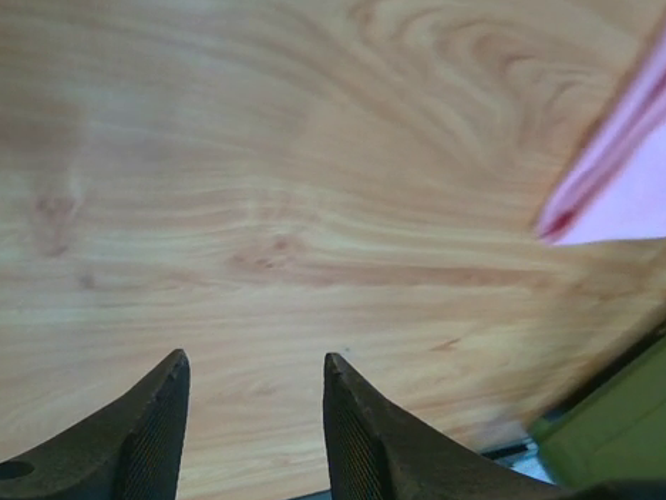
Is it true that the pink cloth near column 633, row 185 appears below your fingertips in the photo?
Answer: no
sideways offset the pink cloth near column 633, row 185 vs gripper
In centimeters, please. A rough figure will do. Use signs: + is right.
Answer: 21
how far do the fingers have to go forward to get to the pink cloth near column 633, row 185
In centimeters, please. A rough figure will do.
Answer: 16
